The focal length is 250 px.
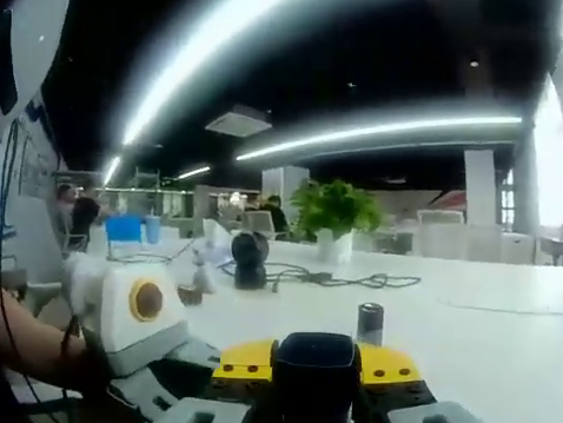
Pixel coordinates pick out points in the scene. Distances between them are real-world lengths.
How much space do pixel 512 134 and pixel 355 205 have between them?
14.196ft

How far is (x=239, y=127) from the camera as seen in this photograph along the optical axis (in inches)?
157.55

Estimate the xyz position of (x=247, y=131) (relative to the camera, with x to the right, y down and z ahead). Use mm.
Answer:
(-611, -1376, 4143)

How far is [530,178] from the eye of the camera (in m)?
2.492

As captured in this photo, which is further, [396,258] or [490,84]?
[490,84]

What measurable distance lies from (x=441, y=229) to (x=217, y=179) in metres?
4.789

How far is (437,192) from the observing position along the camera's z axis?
419.7 cm

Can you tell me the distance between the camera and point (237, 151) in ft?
16.848

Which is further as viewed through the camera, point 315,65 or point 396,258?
point 315,65

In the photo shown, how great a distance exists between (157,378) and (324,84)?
326.2cm

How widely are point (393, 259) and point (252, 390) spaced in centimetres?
96.2

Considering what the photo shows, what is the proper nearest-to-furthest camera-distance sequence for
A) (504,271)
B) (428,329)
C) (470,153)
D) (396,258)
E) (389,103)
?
(428,329)
(504,271)
(396,258)
(389,103)
(470,153)

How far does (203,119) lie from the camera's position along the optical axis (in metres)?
3.839

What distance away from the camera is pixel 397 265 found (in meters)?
0.793

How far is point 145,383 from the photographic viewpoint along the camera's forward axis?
0.109 metres

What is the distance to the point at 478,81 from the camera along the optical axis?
199.1 cm

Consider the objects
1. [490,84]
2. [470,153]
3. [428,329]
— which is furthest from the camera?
[470,153]

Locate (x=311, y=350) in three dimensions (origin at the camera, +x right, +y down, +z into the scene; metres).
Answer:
(0.009, 0.051, 0.081)

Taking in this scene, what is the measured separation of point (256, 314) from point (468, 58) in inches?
116.75

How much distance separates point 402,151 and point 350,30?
2.940 meters

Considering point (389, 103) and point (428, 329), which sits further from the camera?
point (389, 103)

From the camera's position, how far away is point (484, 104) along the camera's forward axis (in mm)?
2357

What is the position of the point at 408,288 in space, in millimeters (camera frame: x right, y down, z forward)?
(308, 190, 537)
